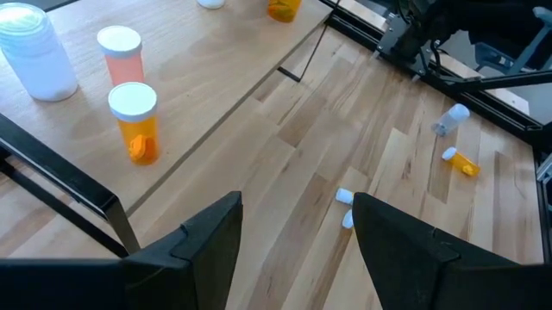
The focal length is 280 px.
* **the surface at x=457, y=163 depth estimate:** 517 millimeters
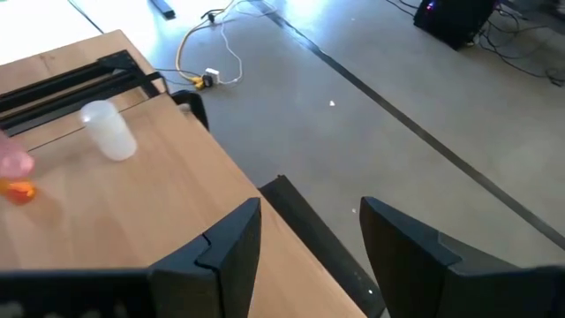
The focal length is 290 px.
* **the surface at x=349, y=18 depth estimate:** 2367 millimeters
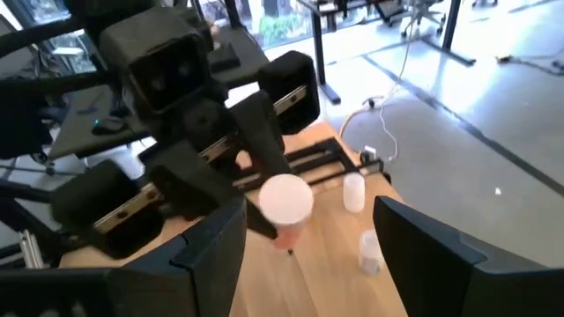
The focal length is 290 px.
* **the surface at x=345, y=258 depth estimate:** 407 millimeters
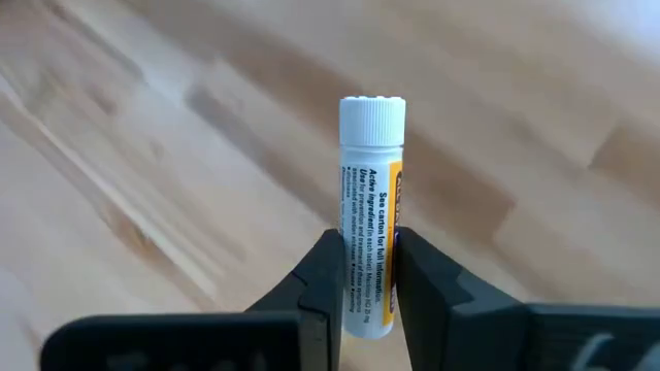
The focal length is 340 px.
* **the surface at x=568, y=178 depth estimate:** 205 millimeters
